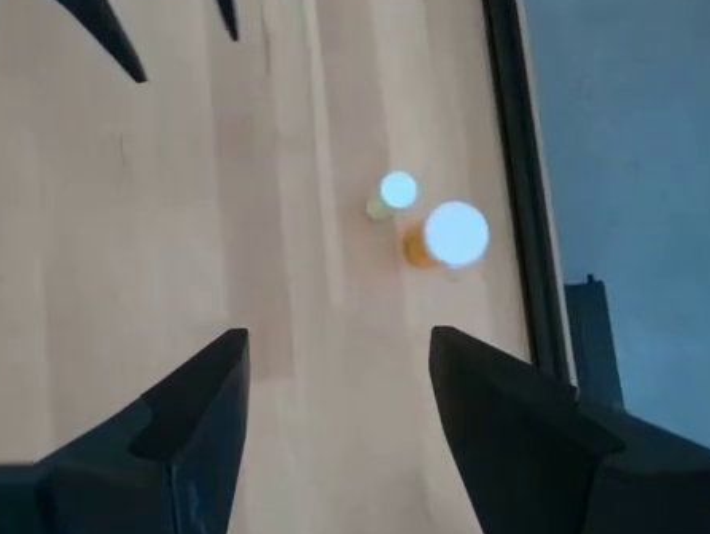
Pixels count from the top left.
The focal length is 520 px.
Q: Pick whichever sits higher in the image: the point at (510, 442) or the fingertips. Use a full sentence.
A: In the image, the fingertips appear higher than the point at (510, 442).
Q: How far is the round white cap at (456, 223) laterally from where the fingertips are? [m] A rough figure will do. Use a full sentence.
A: Compared with the fingertips, the round white cap at (456, 223) sits off to the side by 0.11 meters to the right.
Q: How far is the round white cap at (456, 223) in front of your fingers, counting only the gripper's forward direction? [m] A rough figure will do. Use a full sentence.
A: Looking down the gripper's axis, the fingertips are behind the round white cap at (456, 223) by 0.25 meters.
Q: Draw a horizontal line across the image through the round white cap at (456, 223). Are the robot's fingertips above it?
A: No.
